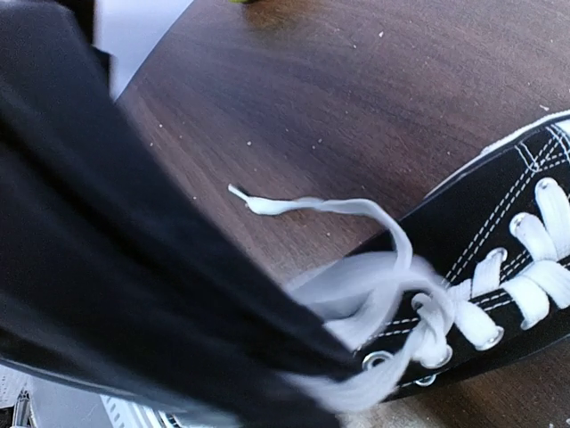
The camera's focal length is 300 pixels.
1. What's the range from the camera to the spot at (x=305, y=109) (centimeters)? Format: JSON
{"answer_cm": 20.0}
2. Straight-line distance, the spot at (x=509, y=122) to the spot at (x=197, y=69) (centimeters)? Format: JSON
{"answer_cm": 29.6}
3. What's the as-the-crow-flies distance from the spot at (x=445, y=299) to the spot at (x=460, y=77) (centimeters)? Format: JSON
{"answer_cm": 13.7}
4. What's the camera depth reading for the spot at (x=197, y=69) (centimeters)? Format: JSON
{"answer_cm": 29.5}
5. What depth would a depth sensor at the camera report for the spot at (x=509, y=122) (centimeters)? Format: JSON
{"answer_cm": 12.7}
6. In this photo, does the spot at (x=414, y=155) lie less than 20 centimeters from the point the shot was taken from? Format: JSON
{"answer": true}
